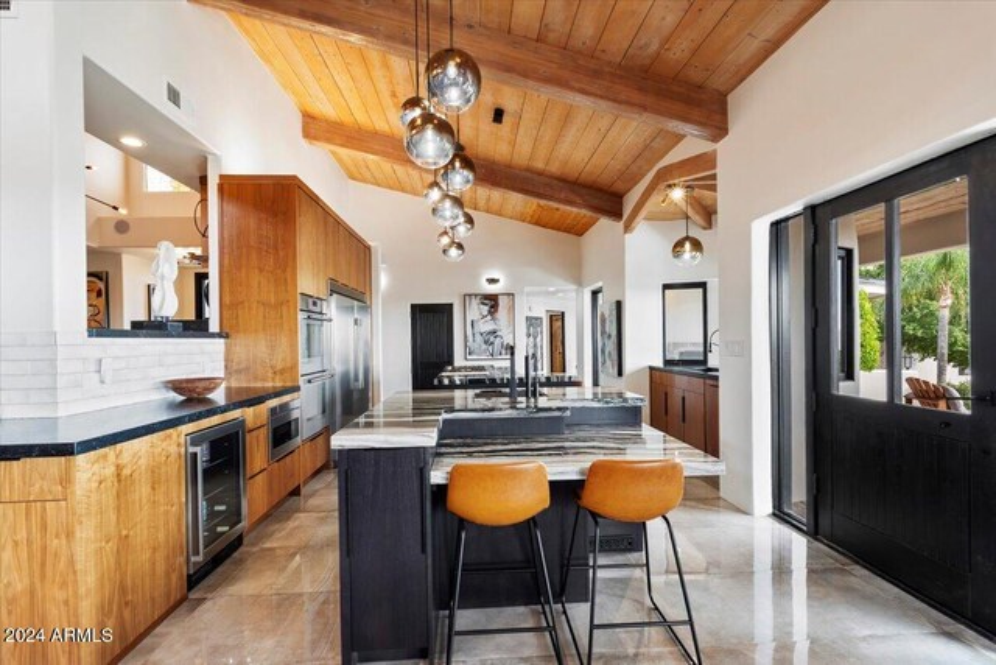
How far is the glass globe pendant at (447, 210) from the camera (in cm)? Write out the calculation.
Opposite edges: (437, 221), (460, 199)
Real span ≈ 24.7 cm
Span in the image = √((460 - 437)² + (221 - 199)²) = 32 px
Focal length ≈ 520 px
Depth = focal length × real span / span in the image = 520 × 24.7 / 32 = 401.4 cm
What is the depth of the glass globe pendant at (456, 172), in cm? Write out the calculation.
Opposite edges: (469, 157), (445, 191)
Real span ≈ 26.5 cm
Span in the image = √((469 - 445)² + (191 - 157)²) = 42 px
Depth = focal length × real span / span in the image = 520 × 26.5 / 42 = 328.1 cm
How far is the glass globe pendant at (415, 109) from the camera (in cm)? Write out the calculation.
Opposite edges: (400, 120), (427, 100)
Real span ≈ 17.3 cm
Span in the image = √((427 - 400)² + (120 - 100)²) = 34 px
Depth = focal length × real span / span in the image = 520 × 17.3 / 34 = 264.6 cm
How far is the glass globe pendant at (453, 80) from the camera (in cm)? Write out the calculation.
Opposite edges: (453, 47), (453, 114)
Real span ≈ 26.8 cm
Span in the image = 114 - 47 = 67 px
Depth = focal length × real span / span in the image = 520 × 26.8 / 67 = 208.0 cm
